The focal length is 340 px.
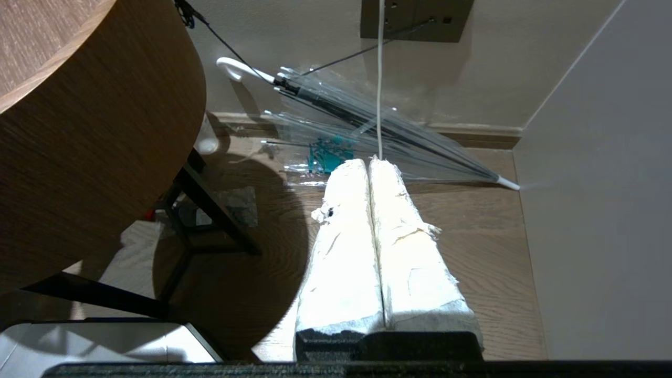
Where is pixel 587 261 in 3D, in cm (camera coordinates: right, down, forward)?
(42.4, 12.1, 55.4)

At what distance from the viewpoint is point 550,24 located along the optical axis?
0.56 meters

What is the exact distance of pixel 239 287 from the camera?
71.6 centimetres

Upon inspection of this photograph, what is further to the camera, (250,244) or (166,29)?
(250,244)

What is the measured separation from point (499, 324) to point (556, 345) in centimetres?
10.4

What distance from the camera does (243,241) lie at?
0.66m

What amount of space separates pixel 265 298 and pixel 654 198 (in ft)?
2.17

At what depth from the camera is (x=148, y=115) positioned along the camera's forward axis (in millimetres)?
298

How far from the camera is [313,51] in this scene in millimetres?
642

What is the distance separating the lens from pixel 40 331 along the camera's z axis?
44.7 centimetres

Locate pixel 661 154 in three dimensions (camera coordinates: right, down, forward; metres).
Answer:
(0.423, -0.045, 0.426)

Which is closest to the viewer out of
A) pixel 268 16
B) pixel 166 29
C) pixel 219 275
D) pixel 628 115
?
pixel 166 29

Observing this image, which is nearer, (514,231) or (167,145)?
(167,145)

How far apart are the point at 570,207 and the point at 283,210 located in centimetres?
58.2

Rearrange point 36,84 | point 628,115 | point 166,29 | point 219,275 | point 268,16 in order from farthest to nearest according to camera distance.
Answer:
point 219,275 > point 268,16 > point 628,115 > point 166,29 > point 36,84

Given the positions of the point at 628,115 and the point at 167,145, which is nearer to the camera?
the point at 167,145

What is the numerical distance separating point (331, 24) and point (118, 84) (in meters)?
0.42

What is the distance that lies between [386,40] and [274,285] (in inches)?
20.98

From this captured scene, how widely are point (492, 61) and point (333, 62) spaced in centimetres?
30.5

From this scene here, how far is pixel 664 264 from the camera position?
0.41 meters

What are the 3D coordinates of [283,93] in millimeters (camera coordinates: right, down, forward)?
(-106, -198, 694)

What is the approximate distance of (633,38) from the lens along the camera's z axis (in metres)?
0.49

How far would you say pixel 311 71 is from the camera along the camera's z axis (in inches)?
26.68
